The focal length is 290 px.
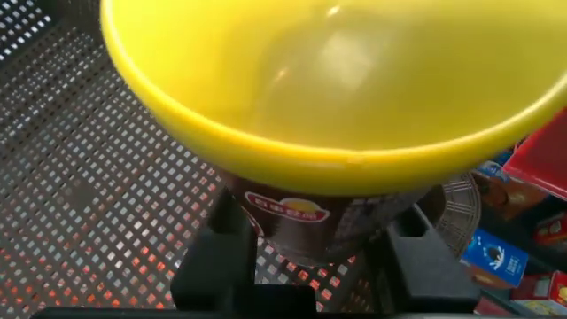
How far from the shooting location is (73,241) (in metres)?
0.274

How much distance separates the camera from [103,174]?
11.44 inches

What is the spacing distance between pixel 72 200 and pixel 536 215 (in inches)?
25.35

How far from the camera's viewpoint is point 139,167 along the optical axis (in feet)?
0.947

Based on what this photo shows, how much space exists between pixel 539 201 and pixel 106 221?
57.0cm

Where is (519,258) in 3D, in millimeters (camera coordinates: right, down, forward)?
(312, 125, 379)

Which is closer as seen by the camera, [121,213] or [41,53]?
[121,213]

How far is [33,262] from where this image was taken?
0.270 meters

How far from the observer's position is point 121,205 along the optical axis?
0.280 m

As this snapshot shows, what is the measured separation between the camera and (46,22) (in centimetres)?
37.6

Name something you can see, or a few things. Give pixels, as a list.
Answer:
- maroon can (305,221)
- yellow lid (328,80)

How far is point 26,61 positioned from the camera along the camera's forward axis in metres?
0.394

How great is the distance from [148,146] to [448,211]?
0.273 m

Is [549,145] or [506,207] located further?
[506,207]

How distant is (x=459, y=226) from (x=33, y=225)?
0.370m

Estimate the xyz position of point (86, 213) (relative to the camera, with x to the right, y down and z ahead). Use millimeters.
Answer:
(-192, 49, 279)

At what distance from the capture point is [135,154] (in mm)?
294

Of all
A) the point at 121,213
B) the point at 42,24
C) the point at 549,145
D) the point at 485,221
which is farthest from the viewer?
the point at 485,221
